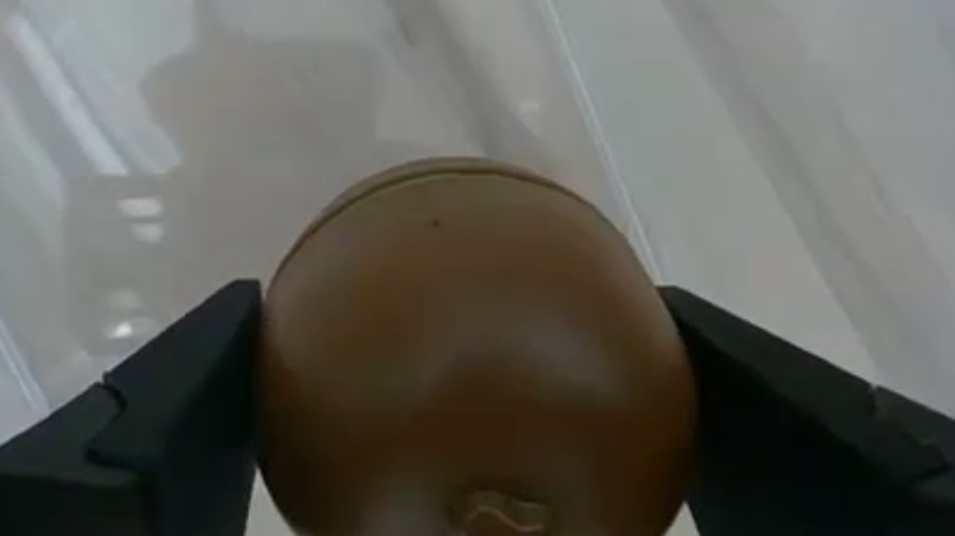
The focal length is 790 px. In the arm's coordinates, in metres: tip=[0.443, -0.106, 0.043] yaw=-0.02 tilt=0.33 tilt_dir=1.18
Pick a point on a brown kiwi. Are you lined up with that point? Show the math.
Brown kiwi: at (473, 381)
Going straight down, the gripper lands at: (479, 331)
Error right in the image ≈ -0.008 m
Error up in the image ≈ 0.002 m
Image right, in the arm's axes = (cos(yaw), sin(yaw)) = (cos(-0.02), sin(-0.02)) = (1.000, -0.020)
Image up, in the arm's axes = (-sin(yaw), cos(yaw)) = (0.020, 1.000)
Move = error right × image right + error up × image up = -0.008 × (1.000, -0.020) + 0.002 × (0.020, 1.000) = (-0.008, 0.002) m
Target = tip + move = (0.443, -0.106) + (-0.008, 0.002) = (0.435, -0.104) m
Distance to move = √((-0.008)² + 0.002²) = 0.008 m
Lined up (within 0.02 m)? 0.008 < 0.02, so yes
